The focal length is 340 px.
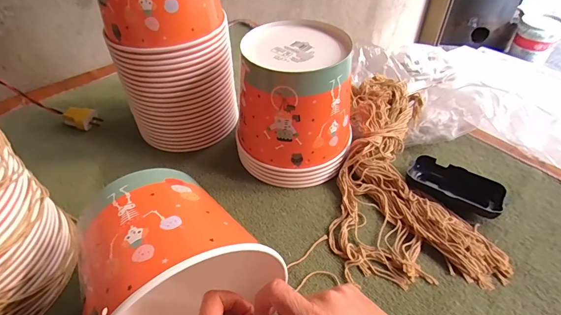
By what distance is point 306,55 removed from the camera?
0.402 metres

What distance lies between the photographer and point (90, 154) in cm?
50.6

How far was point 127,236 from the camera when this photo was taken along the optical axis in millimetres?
245

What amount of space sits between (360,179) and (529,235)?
0.650ft

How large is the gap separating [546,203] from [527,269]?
110mm

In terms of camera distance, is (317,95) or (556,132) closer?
(317,95)

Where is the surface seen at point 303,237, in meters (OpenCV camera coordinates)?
(0.027, 0.096, 0.409)

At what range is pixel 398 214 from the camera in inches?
16.65

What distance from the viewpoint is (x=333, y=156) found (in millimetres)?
452

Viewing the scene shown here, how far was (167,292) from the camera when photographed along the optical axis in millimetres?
352

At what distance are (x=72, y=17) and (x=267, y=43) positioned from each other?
0.459m

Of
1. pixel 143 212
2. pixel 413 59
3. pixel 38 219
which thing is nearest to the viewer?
pixel 143 212

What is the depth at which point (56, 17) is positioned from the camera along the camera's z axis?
24.35 inches

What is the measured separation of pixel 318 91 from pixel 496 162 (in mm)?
291

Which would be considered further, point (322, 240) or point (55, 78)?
point (55, 78)

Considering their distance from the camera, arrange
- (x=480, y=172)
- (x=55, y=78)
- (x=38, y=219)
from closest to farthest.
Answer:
(x=38, y=219), (x=480, y=172), (x=55, y=78)

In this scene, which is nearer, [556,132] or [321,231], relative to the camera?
[321,231]

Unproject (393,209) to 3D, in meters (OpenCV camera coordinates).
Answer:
(0.139, 0.065, 0.427)

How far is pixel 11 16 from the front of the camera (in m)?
0.574

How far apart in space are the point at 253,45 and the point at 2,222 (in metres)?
0.312

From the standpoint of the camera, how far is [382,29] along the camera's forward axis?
4.453 feet

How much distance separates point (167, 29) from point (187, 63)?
0.048 meters

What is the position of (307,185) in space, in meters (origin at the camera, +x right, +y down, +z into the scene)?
(0.035, 0.038, 0.461)
